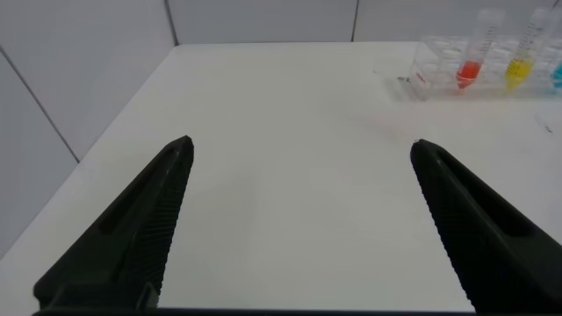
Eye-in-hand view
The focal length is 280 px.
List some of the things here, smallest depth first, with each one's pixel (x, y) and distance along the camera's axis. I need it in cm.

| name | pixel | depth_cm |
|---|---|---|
| tube with yellow liquid | [543, 22] | 38.0 |
| tube with red liquid | [481, 49] | 41.1 |

